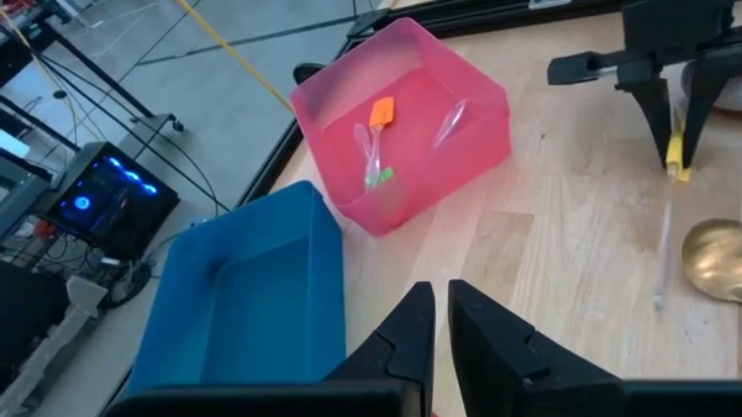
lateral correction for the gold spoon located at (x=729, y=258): right
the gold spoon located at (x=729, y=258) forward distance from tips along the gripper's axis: 124 mm
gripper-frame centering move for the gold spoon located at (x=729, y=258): right by 191 mm, down by 46 mm
